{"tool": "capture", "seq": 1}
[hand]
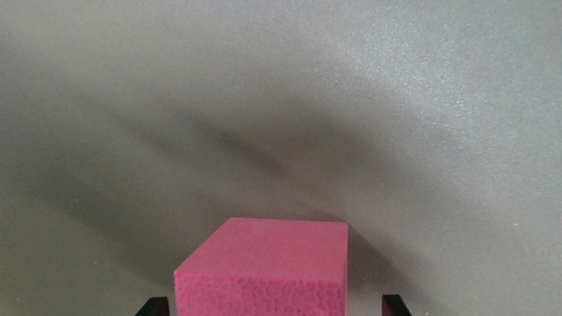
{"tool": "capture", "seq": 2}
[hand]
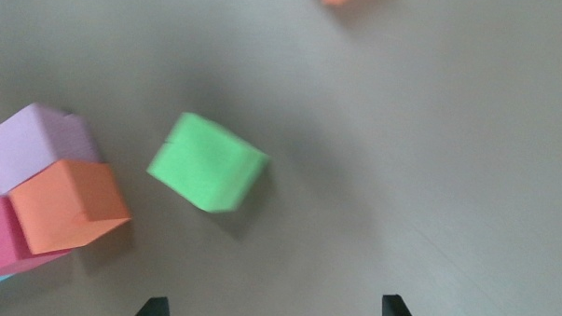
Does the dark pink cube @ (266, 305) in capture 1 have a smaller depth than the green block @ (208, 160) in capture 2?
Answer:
yes
